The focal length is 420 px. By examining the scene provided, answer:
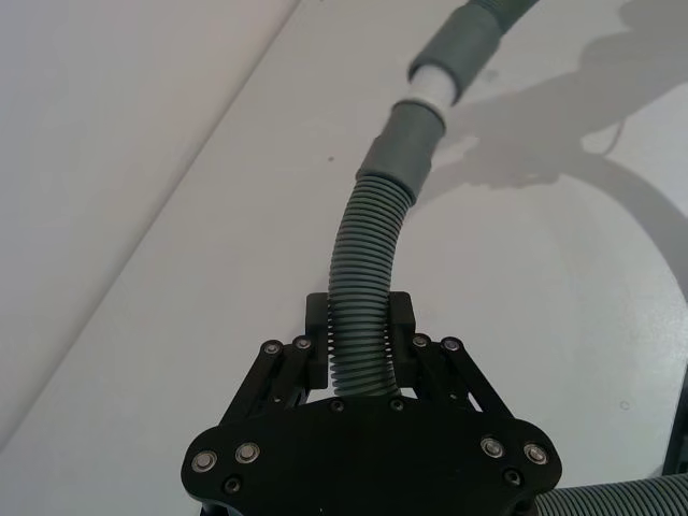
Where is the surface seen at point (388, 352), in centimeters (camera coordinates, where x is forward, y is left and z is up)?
(14.9, -1.6, -3.2)

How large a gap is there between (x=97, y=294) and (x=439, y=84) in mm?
374

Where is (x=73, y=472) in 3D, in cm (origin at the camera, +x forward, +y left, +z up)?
(32.5, 20.9, -16.5)

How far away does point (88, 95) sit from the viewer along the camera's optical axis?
33.4 cm

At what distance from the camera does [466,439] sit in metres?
0.106

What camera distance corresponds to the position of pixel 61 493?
0.320 m

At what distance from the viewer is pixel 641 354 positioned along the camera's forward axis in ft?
0.845

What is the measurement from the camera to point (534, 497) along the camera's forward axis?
93 millimetres

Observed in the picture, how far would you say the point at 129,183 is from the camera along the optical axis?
0.395 meters

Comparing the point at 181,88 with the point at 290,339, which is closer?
the point at 290,339

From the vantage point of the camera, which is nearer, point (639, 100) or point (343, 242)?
point (343, 242)

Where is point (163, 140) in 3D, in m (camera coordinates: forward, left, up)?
(0.416, 0.177, 0.118)

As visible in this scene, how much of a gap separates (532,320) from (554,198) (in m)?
0.098

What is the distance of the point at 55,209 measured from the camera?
1.110 feet

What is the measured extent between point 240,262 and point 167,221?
9.9 cm

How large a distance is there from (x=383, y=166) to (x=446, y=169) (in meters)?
0.219

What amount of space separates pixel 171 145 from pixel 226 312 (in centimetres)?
18.9

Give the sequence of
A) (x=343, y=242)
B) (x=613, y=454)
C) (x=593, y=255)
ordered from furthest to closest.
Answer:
(x=593, y=255) → (x=613, y=454) → (x=343, y=242)

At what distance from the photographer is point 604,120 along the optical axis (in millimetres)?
330

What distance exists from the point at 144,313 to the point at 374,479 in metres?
0.336

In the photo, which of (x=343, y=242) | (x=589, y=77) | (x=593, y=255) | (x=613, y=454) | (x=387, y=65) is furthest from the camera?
(x=387, y=65)

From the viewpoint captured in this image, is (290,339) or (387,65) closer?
(290,339)

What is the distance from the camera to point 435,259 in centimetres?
32.7
